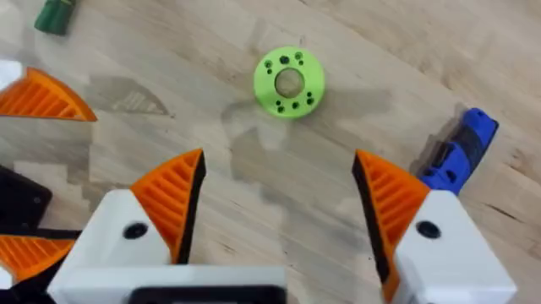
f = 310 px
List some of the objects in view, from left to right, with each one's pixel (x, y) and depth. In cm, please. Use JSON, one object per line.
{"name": "green ring", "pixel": [274, 62], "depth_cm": 38.3}
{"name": "blue utility knife", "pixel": [456, 159], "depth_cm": 39.3}

